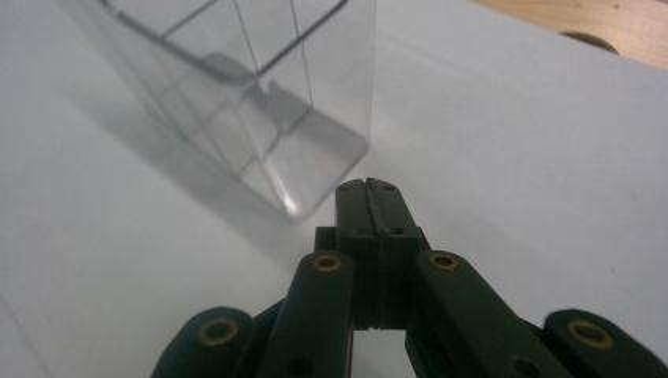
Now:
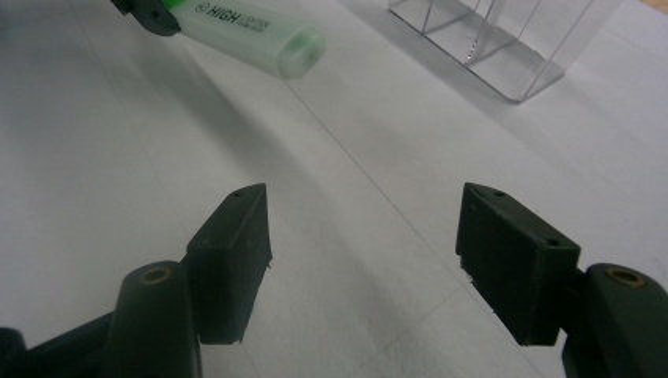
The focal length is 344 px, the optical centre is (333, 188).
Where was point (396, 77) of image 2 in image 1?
[145, 221]
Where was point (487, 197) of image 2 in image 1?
on the gripper
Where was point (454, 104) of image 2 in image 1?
[219, 244]
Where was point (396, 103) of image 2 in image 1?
[140, 267]
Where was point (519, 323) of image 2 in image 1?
on the gripper
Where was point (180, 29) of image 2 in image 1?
moved
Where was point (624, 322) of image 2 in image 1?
on the gripper
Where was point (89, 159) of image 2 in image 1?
out of view
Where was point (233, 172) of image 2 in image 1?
out of view
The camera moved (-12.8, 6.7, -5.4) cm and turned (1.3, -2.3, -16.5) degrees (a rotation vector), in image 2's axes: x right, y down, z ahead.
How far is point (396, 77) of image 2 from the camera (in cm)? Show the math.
Same point in image 1: (145, 221)
Lens distortion: small
With the camera's turn undone = (145, 221) rotated by (-1.3, 2.3, 16.5) degrees = (160, 176)
Parallax in x = 160 - 396 = -236 px
Pixels from centre = 160 - 333 = -173 px
Depth = (focal length * move right - pixels from centre * move ahead) / parallax = (344 * (-12.8) - (-173) * (-5.4)) / (-236) = (-4403.2 - 934.2) / (-236) = -5337.4 / (-236) = 22.6 cm
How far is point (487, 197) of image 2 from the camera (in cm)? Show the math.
Same point in image 1: it moves with the camera, so can't triangulate
Estimated depth ~ 8.7 cm
